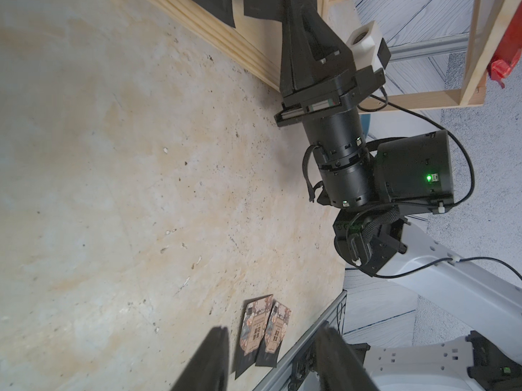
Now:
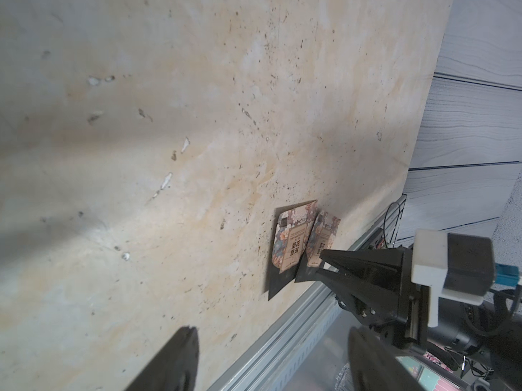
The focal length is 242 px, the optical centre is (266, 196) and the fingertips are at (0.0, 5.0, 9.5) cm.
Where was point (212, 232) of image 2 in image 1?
[204, 316]
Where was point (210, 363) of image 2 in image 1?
out of view
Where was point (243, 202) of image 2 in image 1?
[224, 295]
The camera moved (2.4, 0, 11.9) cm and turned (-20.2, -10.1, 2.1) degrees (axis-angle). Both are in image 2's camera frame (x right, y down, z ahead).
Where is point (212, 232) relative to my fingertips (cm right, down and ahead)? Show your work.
In image 1: (204, 316)
Lens distortion: small
With the camera's turn undone = (204, 316) rotated by (20.2, 10.1, -2.1) degrees = (255, 221)
Shift in x = 255 − 212 = 43 px
Pixels from centre = 255 − 266 = -11 px
Depth = (focal length × move right − pixels from centre × move ahead) / shift = (242 × 2.4 − (-11) × 11.9) / 43 = (580.8 − (-130.9)) / 43 = 711.7 / 43 = 16.6 cm
Right of the camera ≈ -3.7 cm
Down from the camera ≈ 2.3 cm
Offset = (right, down, depth) − fingertips = (-3.7, 2.3, 16.6) − (0.0, 5.0, 9.5) = (-3.7, -2.7, 7.1) cm
Between the fingers? no
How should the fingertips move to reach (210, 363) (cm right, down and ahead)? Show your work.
In image 1: out of view, so can't triangulate
Depth by eye ≈ 21.2 cm
Right of the camera ≈ -4.9 cm
Down from the camera ≈ 13.6 cm
Offset = (right, down, depth) − fingertips = (-4.9, 13.6, 21.2) − (0.0, 5.0, 9.5) = (-4.9, 8.6, 11.7) cm
Between the fingers? no
